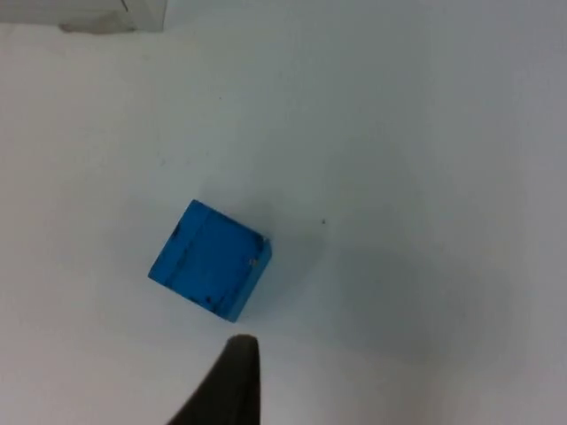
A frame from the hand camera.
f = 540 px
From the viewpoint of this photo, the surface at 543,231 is 333 mm away.
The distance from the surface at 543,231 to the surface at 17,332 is 327 mm.
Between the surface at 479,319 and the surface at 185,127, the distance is 221 mm.
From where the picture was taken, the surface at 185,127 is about 358 mm away.
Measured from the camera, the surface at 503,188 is 340 mm away.
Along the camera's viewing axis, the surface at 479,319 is 324 mm out.
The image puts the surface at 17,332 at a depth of 333 mm.
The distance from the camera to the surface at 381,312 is 327 mm.
